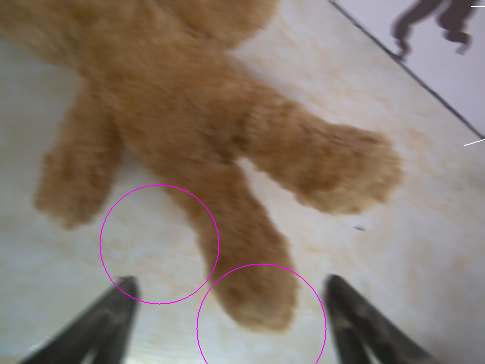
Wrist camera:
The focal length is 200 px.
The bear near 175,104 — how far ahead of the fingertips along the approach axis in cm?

6.9 cm

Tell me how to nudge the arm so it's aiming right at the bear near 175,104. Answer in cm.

left by 3.2 cm / up by 6.7 cm

